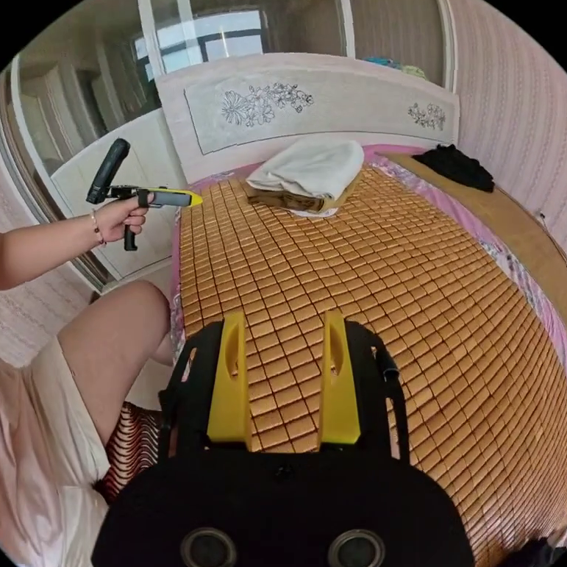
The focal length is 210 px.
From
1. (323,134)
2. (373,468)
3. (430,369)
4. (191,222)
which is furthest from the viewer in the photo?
(323,134)

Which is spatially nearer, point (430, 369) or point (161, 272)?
point (430, 369)

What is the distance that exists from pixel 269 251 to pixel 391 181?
0.701m

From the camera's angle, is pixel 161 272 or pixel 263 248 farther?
pixel 161 272

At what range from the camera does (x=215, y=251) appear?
0.551 m

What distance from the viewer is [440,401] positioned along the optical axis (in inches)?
10.17

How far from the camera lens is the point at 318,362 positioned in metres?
0.333

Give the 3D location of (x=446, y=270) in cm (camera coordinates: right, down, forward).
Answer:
(43.0, -4.9, 44.9)

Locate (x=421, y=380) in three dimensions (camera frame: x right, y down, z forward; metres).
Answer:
(0.247, 0.164, 0.290)

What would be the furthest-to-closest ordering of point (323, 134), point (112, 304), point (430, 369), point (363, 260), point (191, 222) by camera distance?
point (323, 134), point (191, 222), point (363, 260), point (112, 304), point (430, 369)

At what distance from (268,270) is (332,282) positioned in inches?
5.87

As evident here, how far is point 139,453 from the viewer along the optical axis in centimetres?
26.0

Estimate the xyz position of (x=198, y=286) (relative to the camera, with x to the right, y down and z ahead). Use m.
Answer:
(-0.201, 0.003, 0.470)

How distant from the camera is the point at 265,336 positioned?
374 mm

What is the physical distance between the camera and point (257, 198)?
0.680 m

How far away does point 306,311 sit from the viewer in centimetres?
40.1

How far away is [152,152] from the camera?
3.122 feet

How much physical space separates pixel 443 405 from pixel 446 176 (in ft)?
4.156

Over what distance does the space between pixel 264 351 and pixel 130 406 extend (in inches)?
13.08

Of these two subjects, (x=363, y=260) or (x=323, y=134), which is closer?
(x=363, y=260)

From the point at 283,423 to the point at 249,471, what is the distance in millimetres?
286

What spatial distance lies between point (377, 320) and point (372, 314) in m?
0.016

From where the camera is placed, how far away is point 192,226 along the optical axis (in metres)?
0.662
